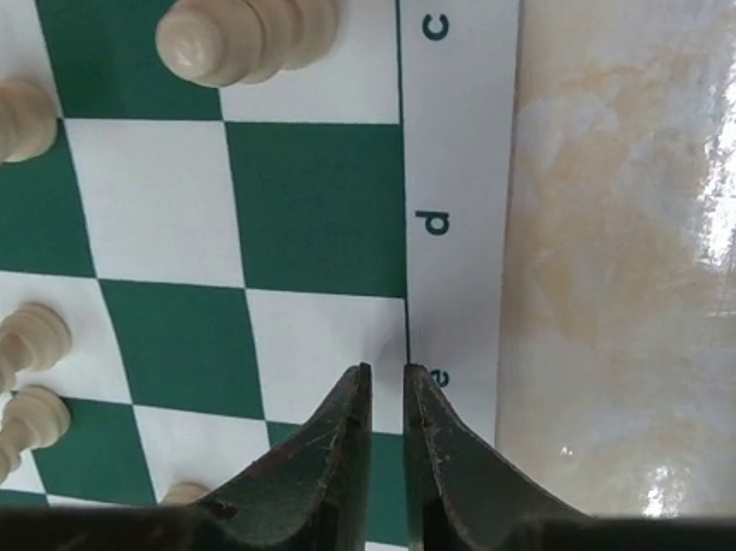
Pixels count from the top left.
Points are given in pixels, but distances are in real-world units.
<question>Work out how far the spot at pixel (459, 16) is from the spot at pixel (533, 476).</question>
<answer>Approx. 10.1 cm.</answer>
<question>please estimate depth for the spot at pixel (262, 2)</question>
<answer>Approx. 9.2 cm.</answer>
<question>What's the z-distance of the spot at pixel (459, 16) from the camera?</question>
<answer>Approx. 11.3 cm.</answer>
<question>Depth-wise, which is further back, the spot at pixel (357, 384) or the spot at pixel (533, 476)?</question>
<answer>The spot at pixel (533, 476).</answer>
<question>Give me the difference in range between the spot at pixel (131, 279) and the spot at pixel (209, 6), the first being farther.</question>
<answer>Approx. 6.4 cm.</answer>
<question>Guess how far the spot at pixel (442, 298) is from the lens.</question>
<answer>Approx. 13.5 cm.</answer>
